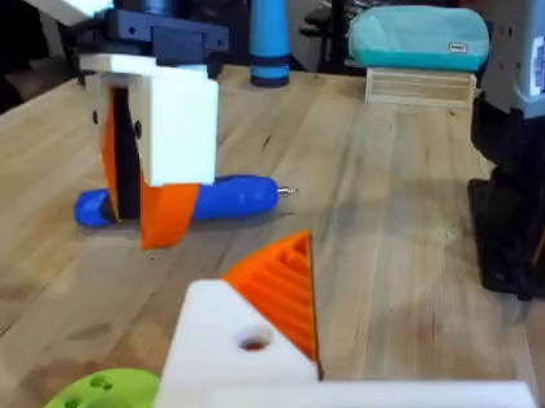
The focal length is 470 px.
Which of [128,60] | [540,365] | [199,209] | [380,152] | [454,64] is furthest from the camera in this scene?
[454,64]

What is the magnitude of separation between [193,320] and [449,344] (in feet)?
0.971

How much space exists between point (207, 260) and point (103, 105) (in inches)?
7.64

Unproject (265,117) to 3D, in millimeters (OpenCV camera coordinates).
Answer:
(-9, -137, 761)

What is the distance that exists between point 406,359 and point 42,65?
2.381m

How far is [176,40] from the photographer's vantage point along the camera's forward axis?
0.793 ft

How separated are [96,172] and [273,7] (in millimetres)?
422

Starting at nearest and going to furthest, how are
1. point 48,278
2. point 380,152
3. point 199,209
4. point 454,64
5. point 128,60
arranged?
point 128,60
point 48,278
point 199,209
point 380,152
point 454,64

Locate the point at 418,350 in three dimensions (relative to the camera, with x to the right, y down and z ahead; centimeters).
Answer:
(11.4, 11.5, 36.0)

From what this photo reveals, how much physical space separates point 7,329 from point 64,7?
269 millimetres

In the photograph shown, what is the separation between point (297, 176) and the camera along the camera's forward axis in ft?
1.964

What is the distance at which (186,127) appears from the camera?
0.238m

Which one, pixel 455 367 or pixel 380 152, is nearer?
pixel 455 367

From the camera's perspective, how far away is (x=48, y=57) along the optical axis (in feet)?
7.823

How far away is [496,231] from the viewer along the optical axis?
0.457m

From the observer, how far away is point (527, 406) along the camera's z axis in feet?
0.311

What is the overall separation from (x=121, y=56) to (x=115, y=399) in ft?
0.705

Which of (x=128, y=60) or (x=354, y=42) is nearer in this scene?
(x=128, y=60)

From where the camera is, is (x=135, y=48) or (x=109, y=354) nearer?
(x=135, y=48)

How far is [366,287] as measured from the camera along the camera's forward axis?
16.63 inches

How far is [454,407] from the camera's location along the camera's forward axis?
9.6 cm

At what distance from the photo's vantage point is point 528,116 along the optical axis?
36.5 centimetres

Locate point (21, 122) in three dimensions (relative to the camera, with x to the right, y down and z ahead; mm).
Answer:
(-371, -120, 749)
